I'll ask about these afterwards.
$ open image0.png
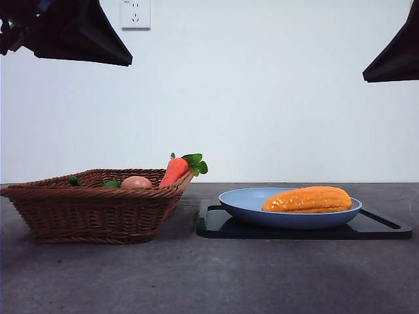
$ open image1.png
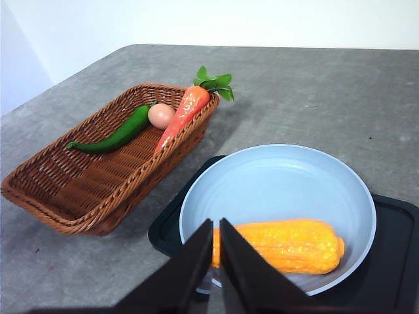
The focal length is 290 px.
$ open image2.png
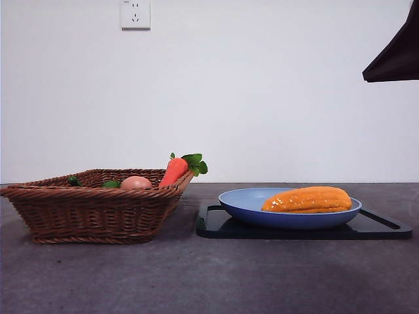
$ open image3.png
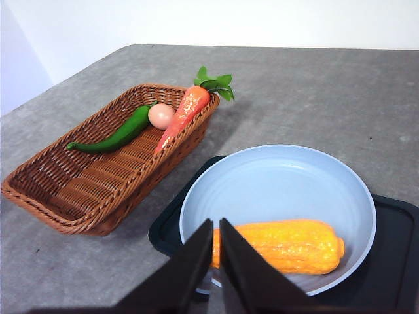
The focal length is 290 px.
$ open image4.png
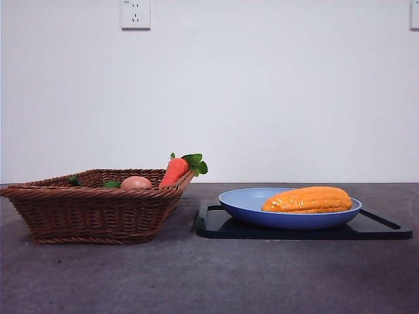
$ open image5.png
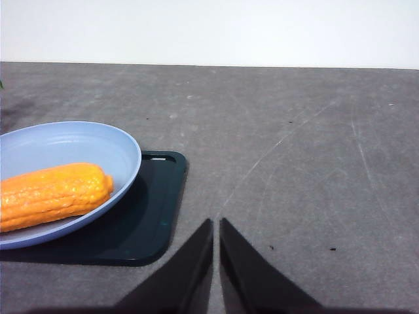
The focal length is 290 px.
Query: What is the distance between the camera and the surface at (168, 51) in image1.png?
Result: Roughly 33.8 in
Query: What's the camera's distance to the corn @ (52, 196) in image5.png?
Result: Roughly 9.8 in
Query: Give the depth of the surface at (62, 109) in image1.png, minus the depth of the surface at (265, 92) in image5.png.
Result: 5.2 in
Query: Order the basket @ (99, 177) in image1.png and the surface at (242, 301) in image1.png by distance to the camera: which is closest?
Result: The surface at (242, 301) in image1.png
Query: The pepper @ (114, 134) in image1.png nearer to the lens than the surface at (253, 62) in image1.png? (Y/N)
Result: Y
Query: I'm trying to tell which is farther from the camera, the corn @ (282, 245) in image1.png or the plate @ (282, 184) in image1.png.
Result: The plate
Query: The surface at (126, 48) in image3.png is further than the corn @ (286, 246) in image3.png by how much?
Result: Roughly 28.2 in
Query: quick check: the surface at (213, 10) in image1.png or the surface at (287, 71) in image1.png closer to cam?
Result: The surface at (287, 71) in image1.png
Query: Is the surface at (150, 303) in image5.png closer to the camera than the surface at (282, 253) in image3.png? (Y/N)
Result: Y
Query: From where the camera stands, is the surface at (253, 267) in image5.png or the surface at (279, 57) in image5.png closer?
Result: The surface at (253, 267) in image5.png
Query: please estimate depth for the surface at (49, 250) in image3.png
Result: Roughly 14.5 in
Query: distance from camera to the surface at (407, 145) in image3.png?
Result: Roughly 14.9 in
